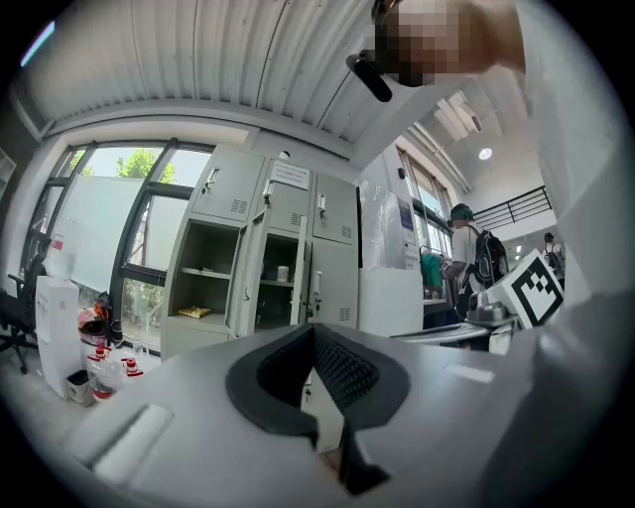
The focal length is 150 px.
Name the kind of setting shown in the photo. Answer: An indoor workspace with large windows and a corrugated ceiling
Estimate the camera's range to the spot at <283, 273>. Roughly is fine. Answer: about 71 cm
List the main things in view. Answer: Grey lockers, windows, an office chair, red-topped bottles, people, a black-and-white marker, a railing
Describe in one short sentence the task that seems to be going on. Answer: A gripper is facing a grey metal locker cabinet with open doors, perhaps to close a door or handle something inside.
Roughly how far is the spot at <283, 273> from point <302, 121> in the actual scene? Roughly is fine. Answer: about 178 cm
